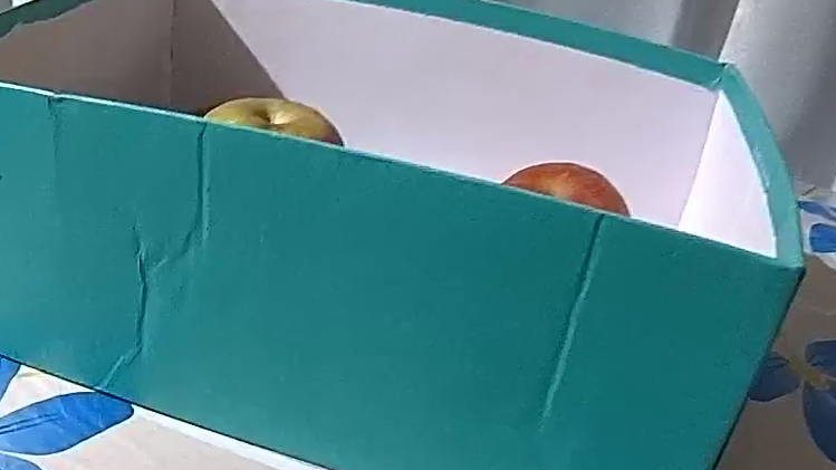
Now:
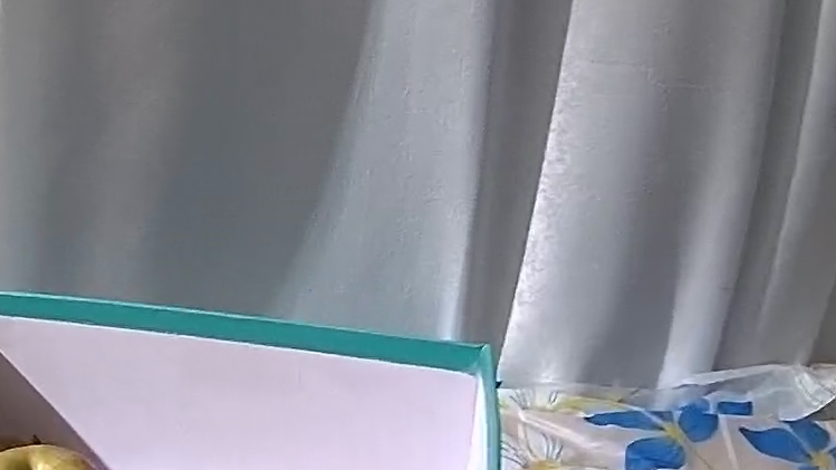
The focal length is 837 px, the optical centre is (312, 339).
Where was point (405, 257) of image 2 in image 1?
[619, 14]
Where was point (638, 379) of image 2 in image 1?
[817, 178]
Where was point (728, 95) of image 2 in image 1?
out of view
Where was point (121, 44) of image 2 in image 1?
out of view
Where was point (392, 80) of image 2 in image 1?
out of view
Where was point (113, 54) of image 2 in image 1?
out of view
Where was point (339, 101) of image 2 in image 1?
out of view
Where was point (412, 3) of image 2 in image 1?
out of view
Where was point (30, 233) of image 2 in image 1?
out of view
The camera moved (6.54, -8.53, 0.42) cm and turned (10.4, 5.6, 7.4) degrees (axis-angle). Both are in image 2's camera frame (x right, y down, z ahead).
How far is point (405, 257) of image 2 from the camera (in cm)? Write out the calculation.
Same point in image 1: (619, 14)
Lens distortion: too large to triangulate
Depth by eye ≈ 52.1 cm
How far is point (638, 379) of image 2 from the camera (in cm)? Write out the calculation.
Same point in image 1: (817, 178)
Lens distortion: too large to triangulate
Depth by eye ≈ 54.7 cm
